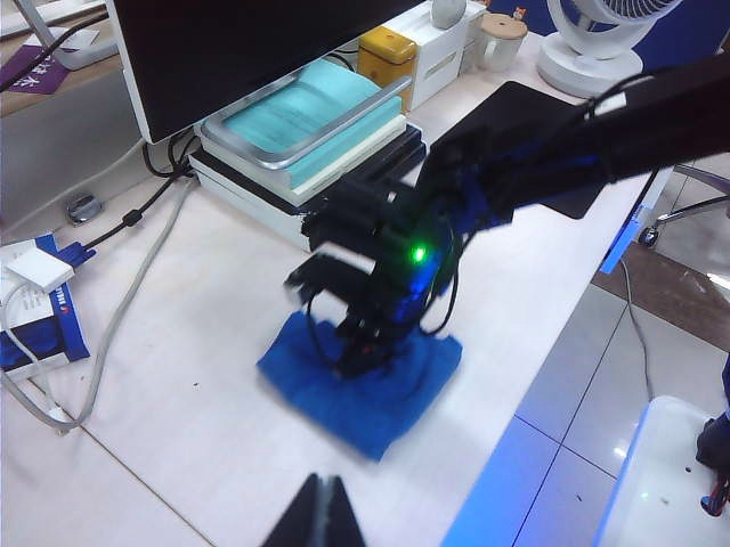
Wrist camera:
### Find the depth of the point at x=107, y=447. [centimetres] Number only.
50.2

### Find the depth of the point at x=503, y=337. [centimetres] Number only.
62.6

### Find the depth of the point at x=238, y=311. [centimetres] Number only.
61.9

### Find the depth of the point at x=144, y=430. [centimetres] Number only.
51.5

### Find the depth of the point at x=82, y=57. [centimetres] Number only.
64.4

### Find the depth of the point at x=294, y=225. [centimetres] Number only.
67.1

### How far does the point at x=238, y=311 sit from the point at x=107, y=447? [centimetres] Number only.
19.4

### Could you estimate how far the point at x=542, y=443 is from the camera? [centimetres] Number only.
136.7

